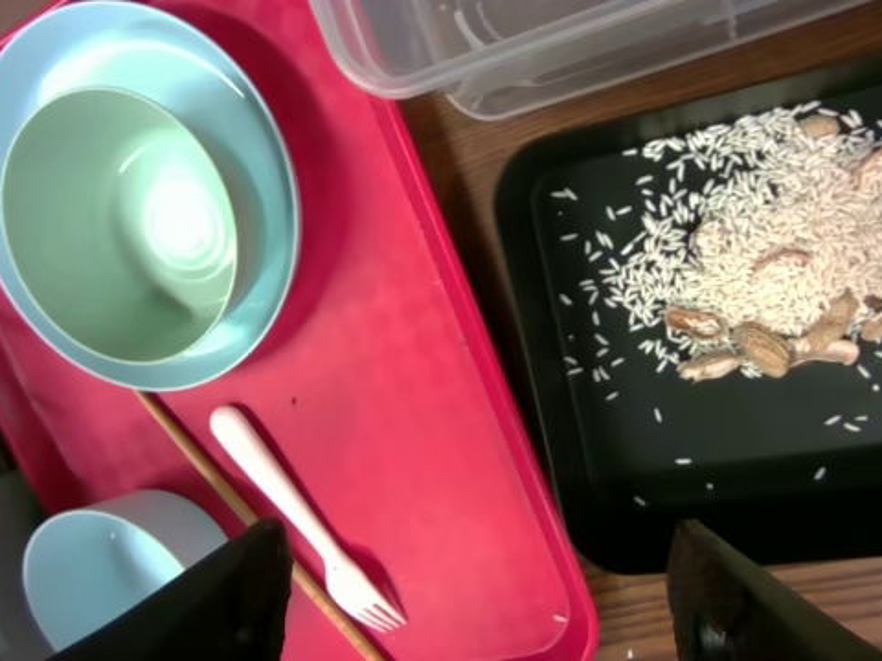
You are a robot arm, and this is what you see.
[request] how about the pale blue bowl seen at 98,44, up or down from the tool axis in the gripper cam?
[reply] up
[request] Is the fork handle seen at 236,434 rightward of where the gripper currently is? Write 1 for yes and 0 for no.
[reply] 0
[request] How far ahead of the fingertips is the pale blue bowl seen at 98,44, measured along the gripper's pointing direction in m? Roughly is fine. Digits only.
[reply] 0.23
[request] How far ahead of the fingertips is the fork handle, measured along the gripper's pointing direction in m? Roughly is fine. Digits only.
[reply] 0.19
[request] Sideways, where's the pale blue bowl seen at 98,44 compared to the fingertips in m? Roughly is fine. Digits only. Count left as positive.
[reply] 0.18
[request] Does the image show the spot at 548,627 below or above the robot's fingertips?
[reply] below
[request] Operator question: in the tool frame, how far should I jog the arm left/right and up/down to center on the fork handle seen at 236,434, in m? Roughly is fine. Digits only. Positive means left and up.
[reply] 0.13, -0.11
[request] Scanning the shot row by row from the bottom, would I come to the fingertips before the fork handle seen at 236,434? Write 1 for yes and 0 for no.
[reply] 1
